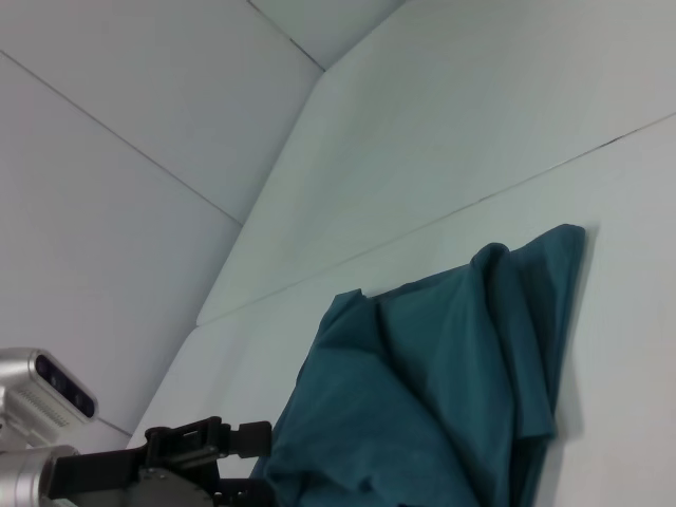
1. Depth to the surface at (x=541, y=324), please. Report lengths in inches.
15.1 inches
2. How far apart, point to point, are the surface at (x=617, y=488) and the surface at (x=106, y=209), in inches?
33.6 inches
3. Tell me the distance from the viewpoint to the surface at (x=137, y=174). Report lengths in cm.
101.3 centimetres
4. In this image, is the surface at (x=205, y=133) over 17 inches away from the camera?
yes
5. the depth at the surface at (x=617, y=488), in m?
0.287 metres
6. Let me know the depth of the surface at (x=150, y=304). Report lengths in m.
0.979 metres
